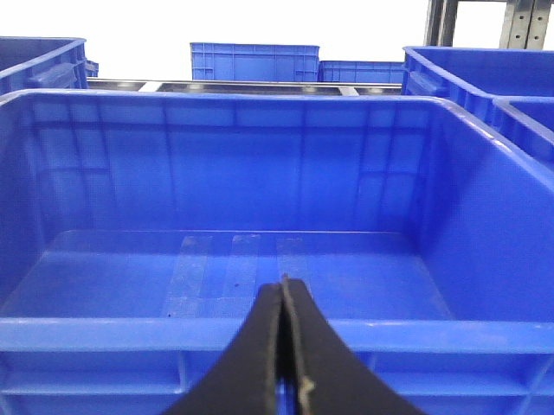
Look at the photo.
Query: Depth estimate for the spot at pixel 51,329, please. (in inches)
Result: approximately 6.2 inches
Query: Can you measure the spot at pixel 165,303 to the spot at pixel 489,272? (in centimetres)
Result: approximately 27.2 centimetres
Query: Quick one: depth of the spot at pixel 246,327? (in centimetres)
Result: approximately 8.9 centimetres
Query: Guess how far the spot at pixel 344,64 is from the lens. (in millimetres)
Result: approximately 1753 millimetres
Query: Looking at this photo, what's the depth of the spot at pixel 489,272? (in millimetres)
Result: approximately 326 millimetres
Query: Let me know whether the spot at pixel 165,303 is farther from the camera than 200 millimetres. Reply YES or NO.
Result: YES
